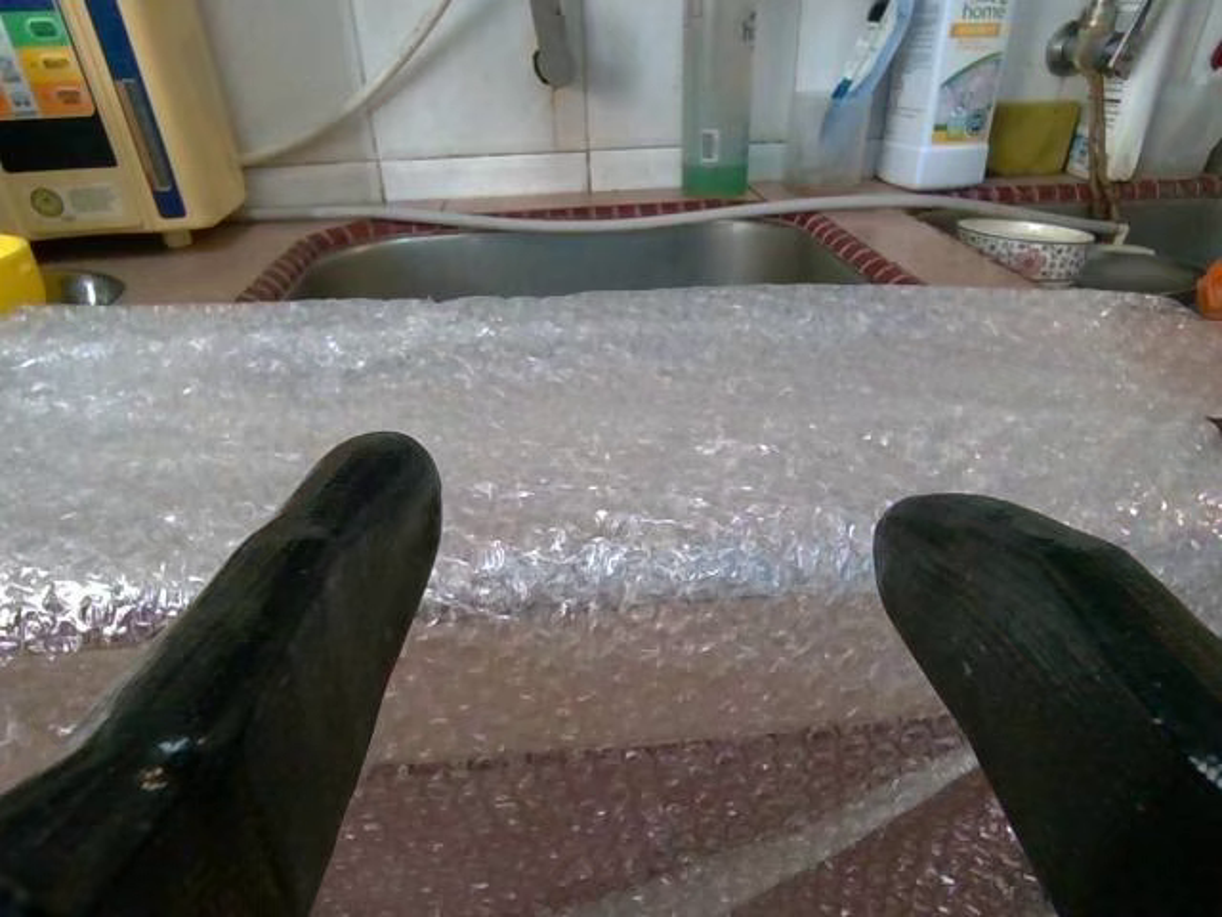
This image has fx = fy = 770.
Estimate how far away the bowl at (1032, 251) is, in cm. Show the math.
Physical size ≈ 9.5 cm
Edges: (959, 235), (1085, 263)
Size in the image = √((1085 - 959)² + (263 - 235)²) = 129 px
Depth = focal length × physical size / size in the image = 770 × 9.5 / 129 = 56.7 cm
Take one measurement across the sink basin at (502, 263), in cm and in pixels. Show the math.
Physical size ≈ 40.0 cm
Edges: (307, 271), (830, 250)
Size in the image = √((830 - 307)² + (271 - 250)²) = 523 px
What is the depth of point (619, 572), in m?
0.216
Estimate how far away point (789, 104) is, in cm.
69.0
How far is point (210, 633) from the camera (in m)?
0.064
